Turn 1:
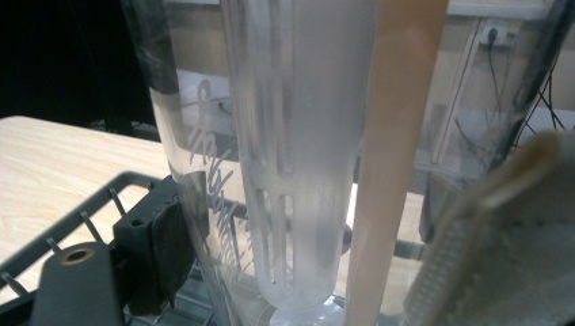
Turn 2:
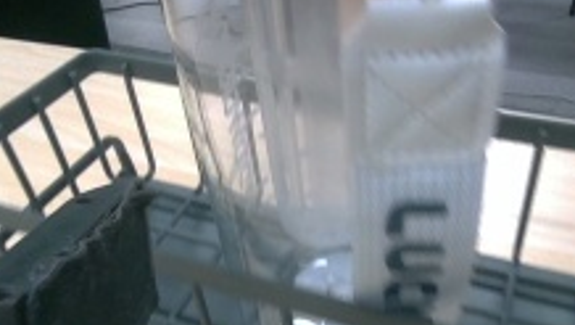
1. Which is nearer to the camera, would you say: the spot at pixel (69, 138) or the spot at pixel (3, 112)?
The spot at pixel (3, 112)
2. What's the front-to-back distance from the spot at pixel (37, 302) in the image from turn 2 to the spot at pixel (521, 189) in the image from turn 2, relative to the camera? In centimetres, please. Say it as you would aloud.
Twenty-four centimetres
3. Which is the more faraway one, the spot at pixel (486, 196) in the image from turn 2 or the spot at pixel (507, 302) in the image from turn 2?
The spot at pixel (486, 196) in the image from turn 2
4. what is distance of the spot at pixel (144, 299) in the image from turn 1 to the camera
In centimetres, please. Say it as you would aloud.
Seven centimetres
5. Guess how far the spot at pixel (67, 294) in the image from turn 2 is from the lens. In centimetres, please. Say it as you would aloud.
Seven centimetres
